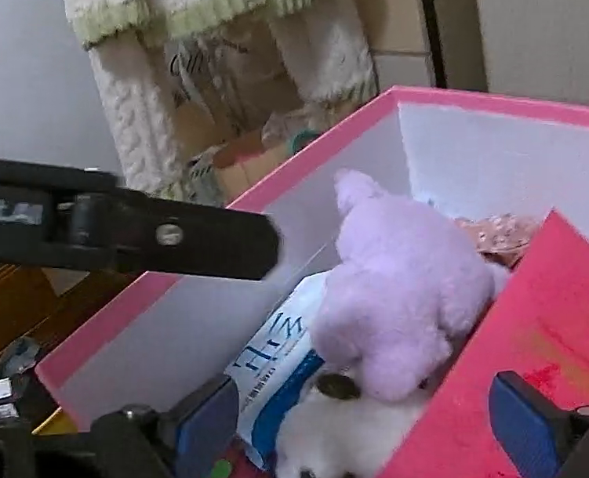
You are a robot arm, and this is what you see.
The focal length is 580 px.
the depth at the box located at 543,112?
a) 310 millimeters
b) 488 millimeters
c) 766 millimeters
a
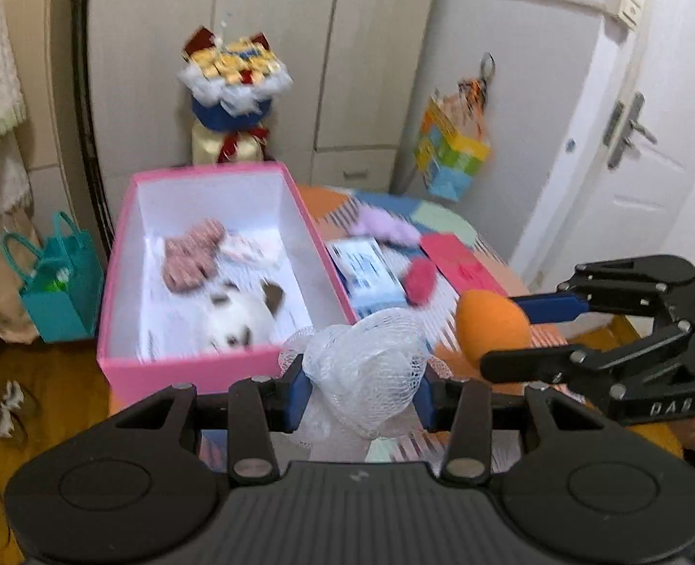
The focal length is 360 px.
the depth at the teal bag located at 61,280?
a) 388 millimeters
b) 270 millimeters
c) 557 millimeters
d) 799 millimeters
d
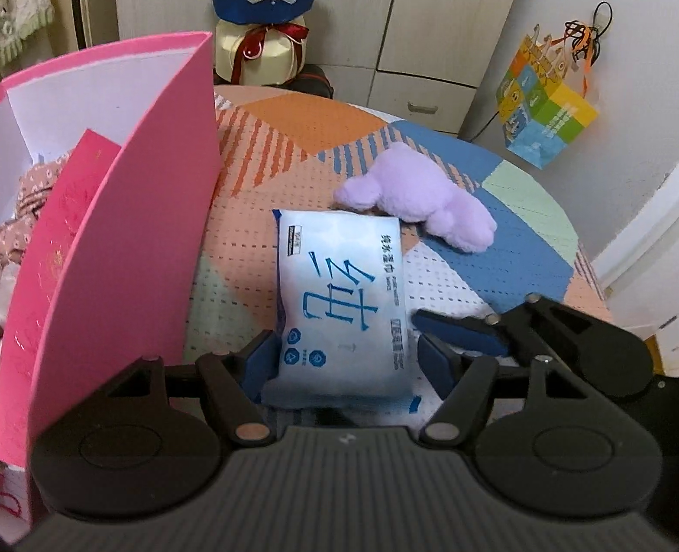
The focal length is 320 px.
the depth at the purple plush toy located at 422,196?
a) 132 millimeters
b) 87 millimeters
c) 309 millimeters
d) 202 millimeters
d
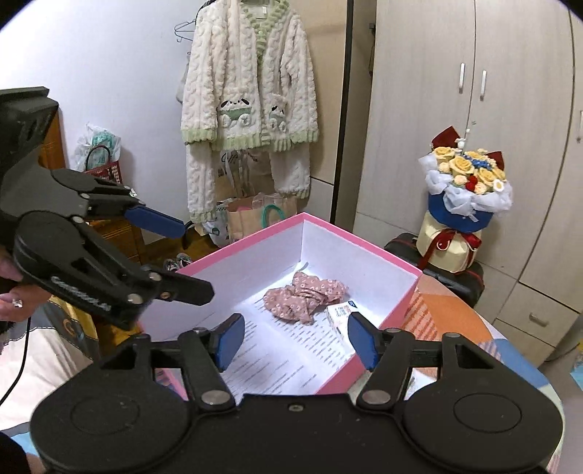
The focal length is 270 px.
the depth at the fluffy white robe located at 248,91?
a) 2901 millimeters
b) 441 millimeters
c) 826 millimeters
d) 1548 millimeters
c
